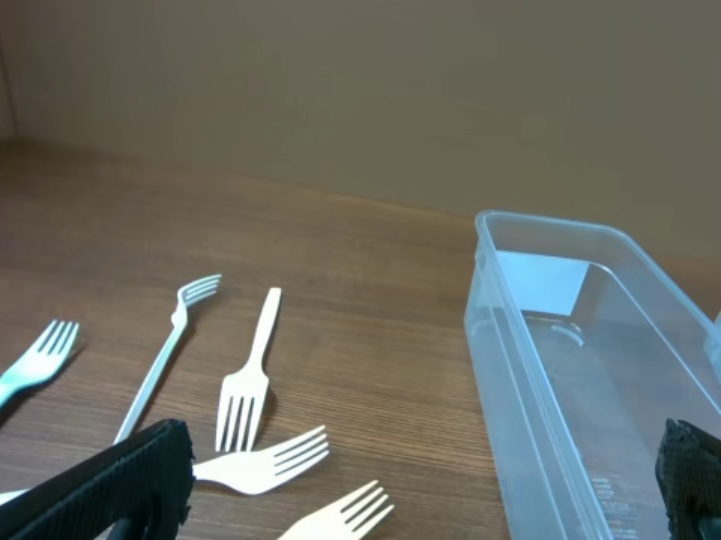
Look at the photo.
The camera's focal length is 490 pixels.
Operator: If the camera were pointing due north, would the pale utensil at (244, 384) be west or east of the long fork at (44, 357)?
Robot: east
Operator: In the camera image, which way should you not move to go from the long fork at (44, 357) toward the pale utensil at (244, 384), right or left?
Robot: left
